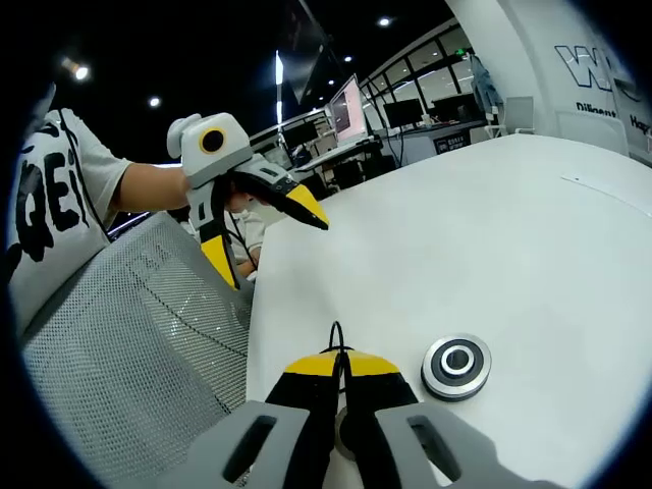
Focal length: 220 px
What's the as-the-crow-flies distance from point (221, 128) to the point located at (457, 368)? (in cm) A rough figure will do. 27 cm
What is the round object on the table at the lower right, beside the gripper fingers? A round metal part that looks like a bearing
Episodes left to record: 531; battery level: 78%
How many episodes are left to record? 531 episodes
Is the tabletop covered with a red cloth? No, it is bare and white.
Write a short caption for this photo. A gripper with yellow-tipped black fingers works at a white table while a person holds a similar gripper nearby.
